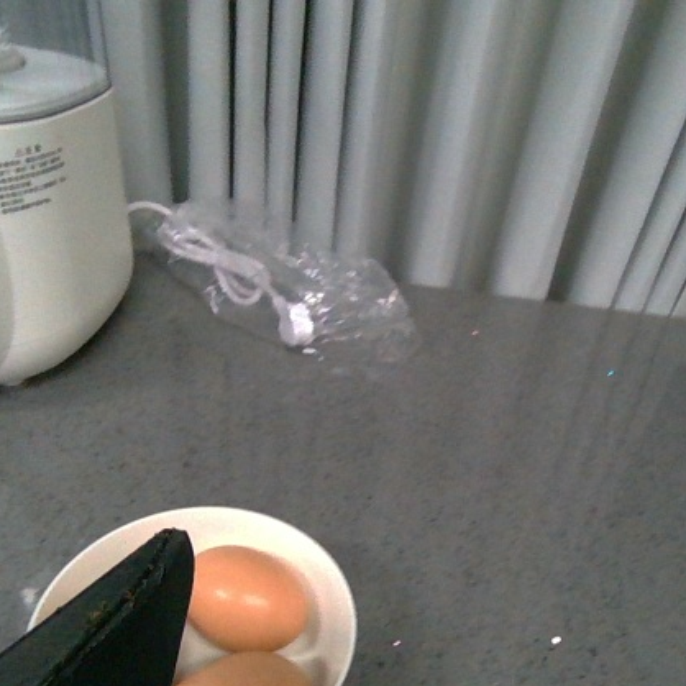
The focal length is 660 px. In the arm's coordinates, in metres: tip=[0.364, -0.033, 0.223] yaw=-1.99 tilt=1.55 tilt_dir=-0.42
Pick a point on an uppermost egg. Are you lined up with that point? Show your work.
Uppermost egg: pixel (250, 606)
Spot straight below the gripper: below the image
Gap right in the image: about -0.052 m
Gap up in the image: about 0.112 m
Image right, in the arm's axes = (cos(yaw), sin(yaw)) = (cos(-1.99), sin(-1.99)) = (-0.407, -0.913)
Image up, in the arm's axes = (-sin(yaw), cos(yaw)) = (0.913, -0.407)
Move = gap right * image right + gap up * image up = -0.052 * (-0.407, -0.913) + 0.112 * (0.913, -0.407) = (0.123, 0.002) m
Target = tip + move = (0.364, -0.033) + (0.123, 0.002) = (0.487, -0.031) m
Distance to move = sqrt(0.123^2 + 0.002^2) = 0.123 m
Lined up (within 0.02 m)? 0.123 >= 0.02, so no
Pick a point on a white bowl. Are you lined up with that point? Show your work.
White bowl: pixel (322, 649)
Spot straight below the gripper: below the image
Gap right in the image: about -0.022 m
Gap up in the image: about 0.103 m
Image right, in the arm's axes = (cos(yaw), sin(yaw)) = (cos(-1.99), sin(-1.99)) = (-0.407, -0.913)
Image up, in the arm's axes = (-sin(yaw), cos(yaw)) = (0.913, -0.407)
Move = gap right * image right + gap up * image up = -0.022 * (-0.407, -0.913) + 0.103 * (0.913, -0.407) = (0.103, -0.022) m
Target = tip + move = (0.364, -0.033) + (0.103, -0.022) = (0.467, -0.055) m
Distance to move = sqrt(0.103^2 + (-0.022)^2) = 0.105 m
Lined up (within 0.02 m)? 0.105 >= 0.02, so no
